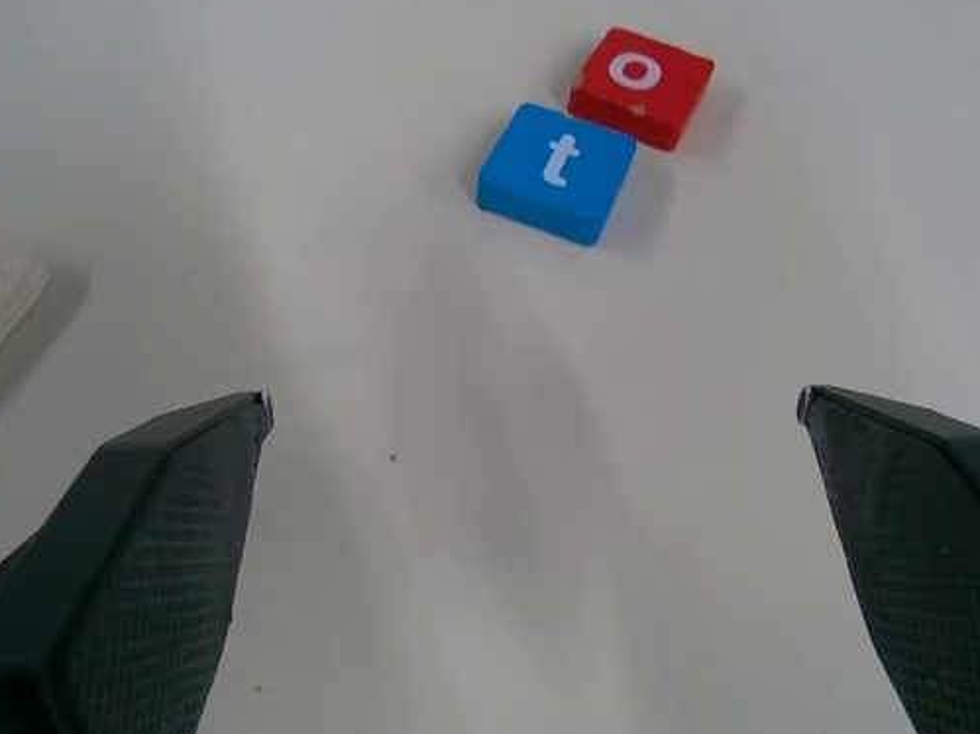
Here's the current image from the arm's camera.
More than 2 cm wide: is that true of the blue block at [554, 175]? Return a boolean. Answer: True
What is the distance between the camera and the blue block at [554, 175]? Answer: Roughly 18.8 cm from the viewpoint.
